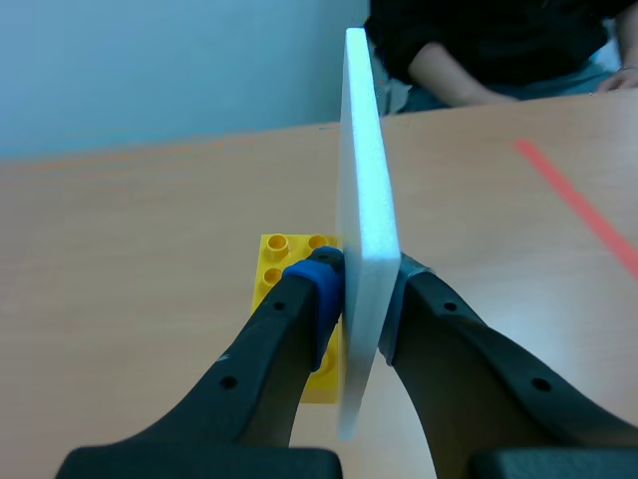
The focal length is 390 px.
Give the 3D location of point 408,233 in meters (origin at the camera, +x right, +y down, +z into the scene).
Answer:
(0.073, -0.012, 0.335)

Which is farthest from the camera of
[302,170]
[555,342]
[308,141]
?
[308,141]

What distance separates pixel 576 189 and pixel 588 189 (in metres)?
0.011

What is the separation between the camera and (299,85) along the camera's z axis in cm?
86.2

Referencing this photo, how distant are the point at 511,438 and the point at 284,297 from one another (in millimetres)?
54

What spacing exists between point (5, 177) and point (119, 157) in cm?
12.5

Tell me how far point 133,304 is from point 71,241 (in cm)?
11.1

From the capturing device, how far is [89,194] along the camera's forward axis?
40.3 cm

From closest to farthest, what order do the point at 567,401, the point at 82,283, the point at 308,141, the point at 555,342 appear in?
the point at 567,401 < the point at 555,342 < the point at 82,283 < the point at 308,141

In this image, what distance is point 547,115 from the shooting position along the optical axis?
45.4cm

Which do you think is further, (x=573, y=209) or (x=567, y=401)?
(x=573, y=209)

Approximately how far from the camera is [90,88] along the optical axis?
615 millimetres

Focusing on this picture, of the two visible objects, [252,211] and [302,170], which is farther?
[302,170]

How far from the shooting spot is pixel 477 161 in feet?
1.309

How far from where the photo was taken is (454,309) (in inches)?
3.56

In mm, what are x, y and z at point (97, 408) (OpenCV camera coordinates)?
(-144, 103, 248)

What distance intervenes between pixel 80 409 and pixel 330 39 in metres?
0.828

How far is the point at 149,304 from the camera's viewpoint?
301 mm

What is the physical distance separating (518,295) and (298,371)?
24.2 centimetres

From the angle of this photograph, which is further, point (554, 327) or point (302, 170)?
point (302, 170)

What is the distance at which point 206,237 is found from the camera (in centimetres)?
34.8

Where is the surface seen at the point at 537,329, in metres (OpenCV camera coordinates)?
(0.147, 0.057, 0.266)

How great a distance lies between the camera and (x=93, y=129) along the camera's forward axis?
2.151ft
